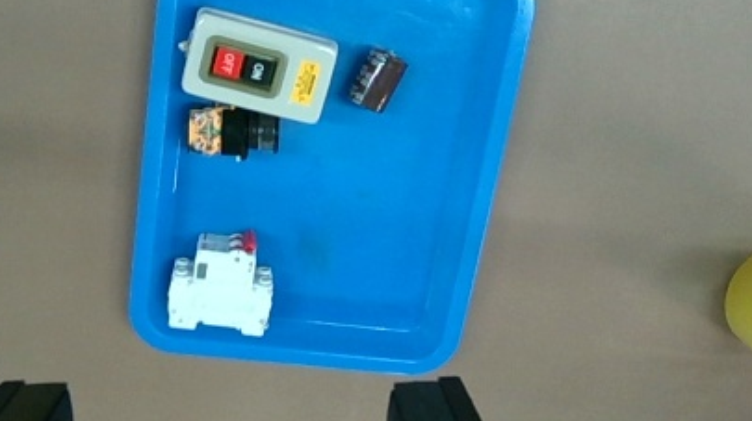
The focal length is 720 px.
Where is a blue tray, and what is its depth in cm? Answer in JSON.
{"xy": [368, 212], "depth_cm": 57.6}
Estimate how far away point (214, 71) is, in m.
0.485
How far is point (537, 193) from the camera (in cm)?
57.8
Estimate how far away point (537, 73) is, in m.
0.551
